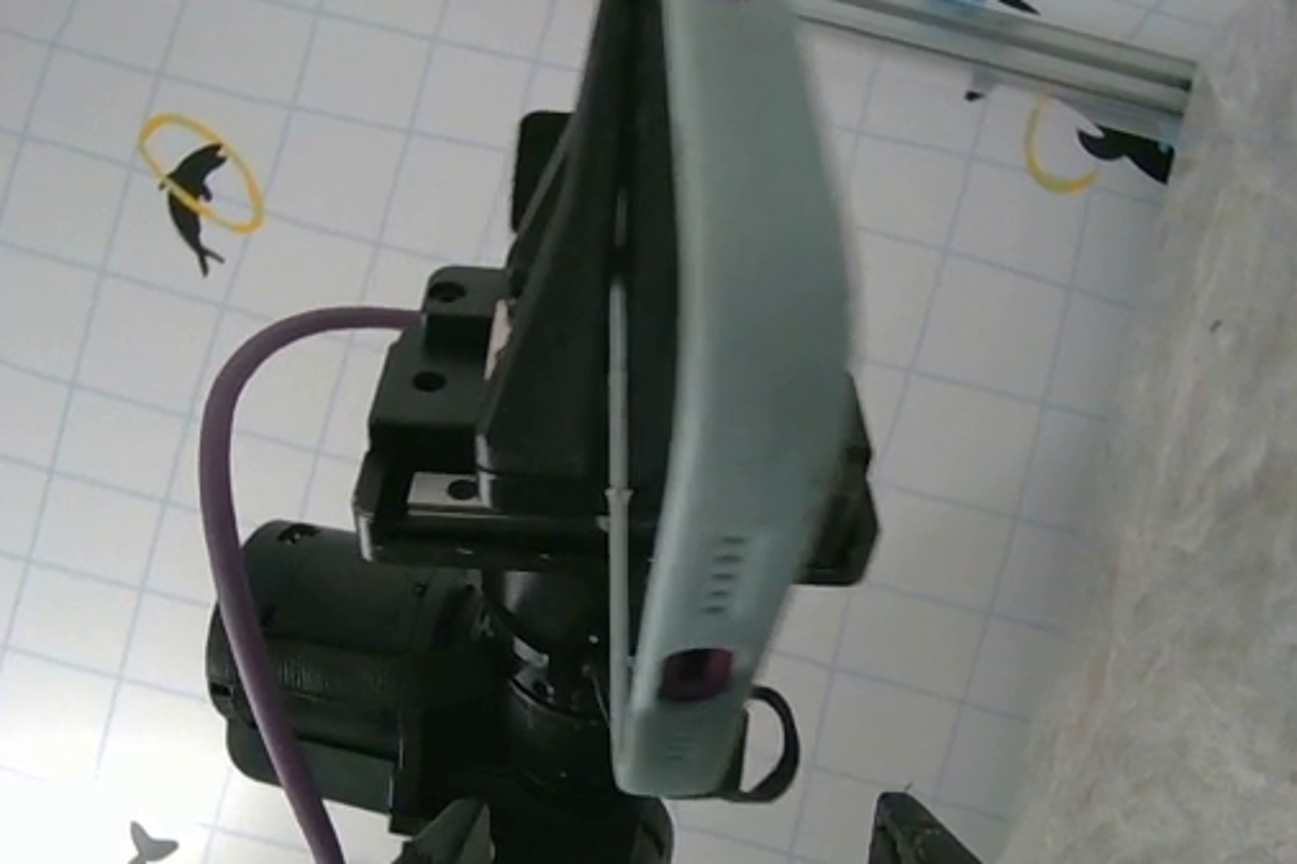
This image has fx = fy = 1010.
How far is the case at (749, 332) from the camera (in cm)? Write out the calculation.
Real span: about 1.1 cm
Opposite edges: (676, 328), (853, 338)
Apparent span = sqrt((853 - 676)^2 + (338 - 328)^2) = 177 px
Distance from the camera = focal length * real span / apparent span = 1010 * 1.1 / 177 = 6.3 cm
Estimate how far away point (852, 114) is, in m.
0.731
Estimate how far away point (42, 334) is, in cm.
73.1
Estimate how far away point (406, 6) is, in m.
0.739
